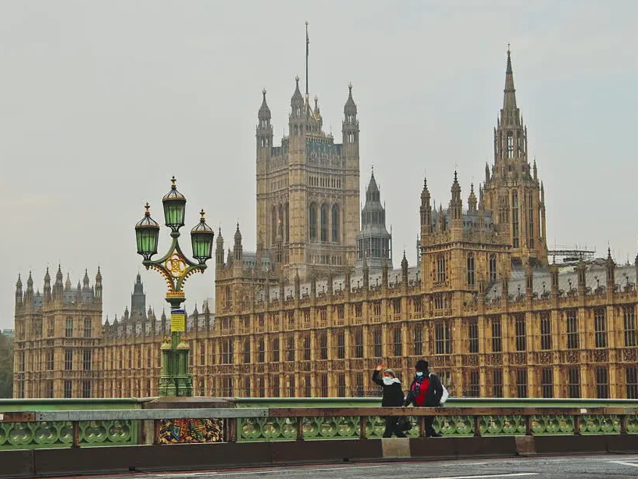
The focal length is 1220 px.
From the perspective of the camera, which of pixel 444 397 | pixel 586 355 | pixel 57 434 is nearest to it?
pixel 57 434

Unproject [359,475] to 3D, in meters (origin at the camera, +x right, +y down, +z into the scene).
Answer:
(0.67, 3.88, 20.09)

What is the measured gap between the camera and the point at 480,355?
7939 cm

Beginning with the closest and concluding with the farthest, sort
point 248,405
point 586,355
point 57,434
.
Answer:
point 57,434, point 248,405, point 586,355

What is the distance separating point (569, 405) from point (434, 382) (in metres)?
9.83

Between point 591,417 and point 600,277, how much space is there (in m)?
47.6

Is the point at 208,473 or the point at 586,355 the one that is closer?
the point at 208,473

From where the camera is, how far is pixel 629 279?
7150 centimetres

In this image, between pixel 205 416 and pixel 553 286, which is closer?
pixel 205 416

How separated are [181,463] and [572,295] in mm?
52480

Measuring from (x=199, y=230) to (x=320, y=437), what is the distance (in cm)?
880

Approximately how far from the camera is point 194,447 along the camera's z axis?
2248 cm

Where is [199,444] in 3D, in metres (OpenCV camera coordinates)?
(-2.21, 3.78, 22.51)

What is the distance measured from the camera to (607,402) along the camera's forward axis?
3653cm

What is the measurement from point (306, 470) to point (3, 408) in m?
9.20

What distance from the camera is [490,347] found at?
260 ft

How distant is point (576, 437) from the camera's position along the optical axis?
27.0m

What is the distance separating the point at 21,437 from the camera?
20.8 metres

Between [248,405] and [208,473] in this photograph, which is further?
[248,405]

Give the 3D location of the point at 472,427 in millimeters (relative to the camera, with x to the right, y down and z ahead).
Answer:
(3378, 4117, 26875)

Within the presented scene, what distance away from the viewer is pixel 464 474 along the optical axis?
2005 centimetres

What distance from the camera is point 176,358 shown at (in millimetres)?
28393

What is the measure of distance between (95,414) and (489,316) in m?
60.1
